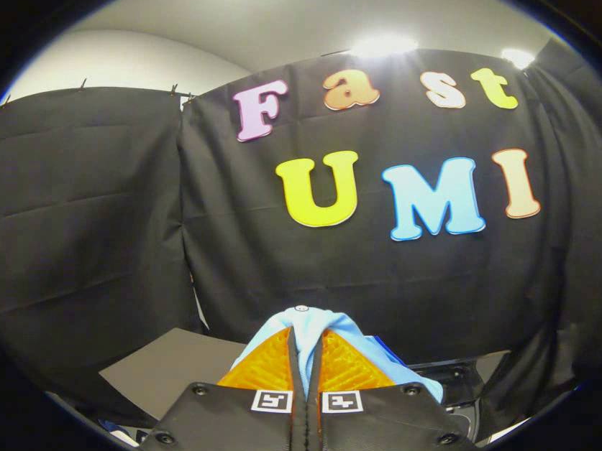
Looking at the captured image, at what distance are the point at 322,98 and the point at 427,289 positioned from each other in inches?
37.71

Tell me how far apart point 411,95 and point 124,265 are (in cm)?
136.3

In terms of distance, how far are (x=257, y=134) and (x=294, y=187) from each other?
32.3 centimetres

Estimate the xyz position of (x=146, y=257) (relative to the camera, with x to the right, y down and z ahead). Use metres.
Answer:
(-0.642, 0.144, 0.816)

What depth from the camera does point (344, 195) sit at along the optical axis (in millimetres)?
849

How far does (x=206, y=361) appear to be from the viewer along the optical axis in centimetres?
37.8

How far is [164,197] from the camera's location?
3.000ft

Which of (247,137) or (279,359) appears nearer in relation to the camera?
(279,359)

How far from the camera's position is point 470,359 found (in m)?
0.27

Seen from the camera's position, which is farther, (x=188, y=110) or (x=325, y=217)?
(x=188, y=110)

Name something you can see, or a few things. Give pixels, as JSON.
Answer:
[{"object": "light blue garment", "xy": [312, 324]}]

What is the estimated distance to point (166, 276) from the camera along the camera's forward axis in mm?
862

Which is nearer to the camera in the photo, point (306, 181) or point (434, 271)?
point (434, 271)

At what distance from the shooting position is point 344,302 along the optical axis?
0.87m

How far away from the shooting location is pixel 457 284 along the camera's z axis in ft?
2.32

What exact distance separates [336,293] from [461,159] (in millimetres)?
754

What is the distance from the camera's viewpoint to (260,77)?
2.998ft

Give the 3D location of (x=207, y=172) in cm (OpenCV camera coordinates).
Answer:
(-41.5, -27.0, 96.5)
